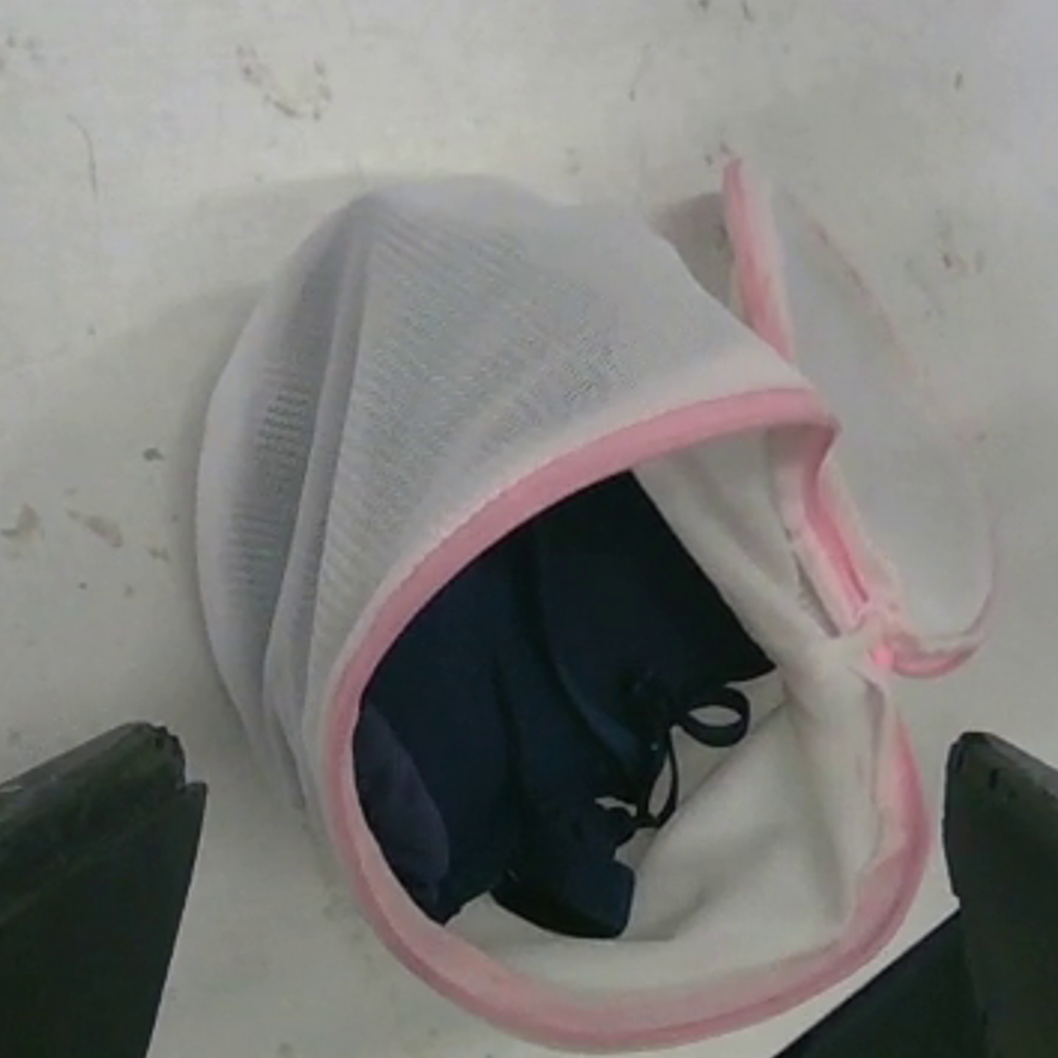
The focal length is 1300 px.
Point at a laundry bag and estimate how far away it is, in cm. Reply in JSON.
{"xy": [503, 404], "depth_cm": 20.1}
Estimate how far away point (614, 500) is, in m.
0.323
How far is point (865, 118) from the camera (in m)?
0.457
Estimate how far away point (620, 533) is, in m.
0.326
